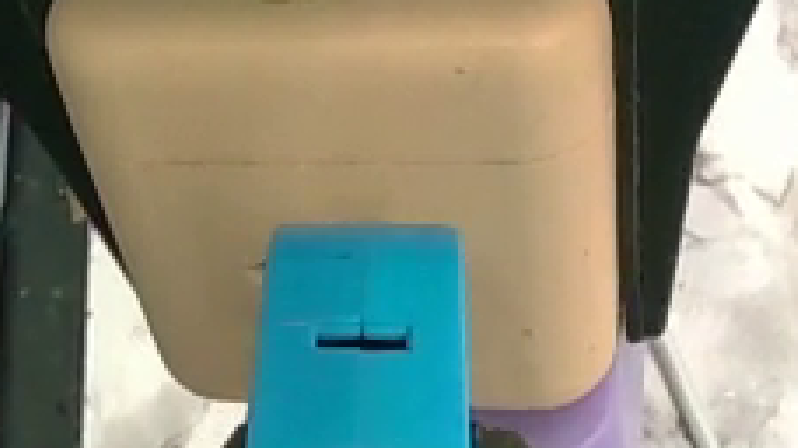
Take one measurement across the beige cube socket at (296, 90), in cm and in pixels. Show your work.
Actual size: about 5.4 cm
Edge pixels: (69, 95), (611, 84)
Size in the image = sqrt((611 - 69)^2 + (95 - 84)^2) = 542 px
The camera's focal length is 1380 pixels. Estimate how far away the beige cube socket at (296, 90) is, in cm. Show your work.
Depth = focal length * actual size / size in the image = 1380 * 5.4 / 542 = 13.7 cm
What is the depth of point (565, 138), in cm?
13.5
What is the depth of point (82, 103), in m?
0.14
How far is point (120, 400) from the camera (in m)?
0.45
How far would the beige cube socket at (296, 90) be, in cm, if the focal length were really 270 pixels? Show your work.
Depth = focal length * actual size / size in the image = 270 * 5.4 / 542 = 2.7 cm
